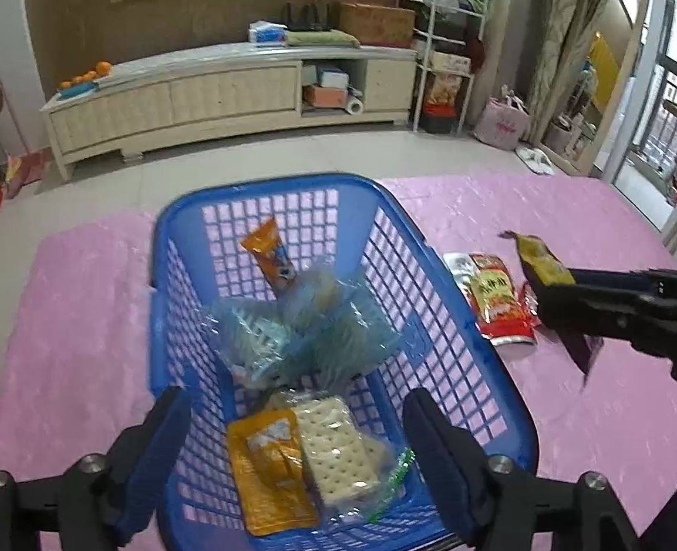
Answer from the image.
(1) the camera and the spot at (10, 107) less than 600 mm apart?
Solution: No
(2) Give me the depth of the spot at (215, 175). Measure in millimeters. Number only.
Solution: 1300
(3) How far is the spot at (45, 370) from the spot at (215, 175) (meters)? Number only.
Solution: 1.160
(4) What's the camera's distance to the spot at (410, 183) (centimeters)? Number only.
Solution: 53.7
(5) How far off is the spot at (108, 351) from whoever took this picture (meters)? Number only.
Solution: 0.289
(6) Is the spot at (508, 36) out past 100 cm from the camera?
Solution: Yes
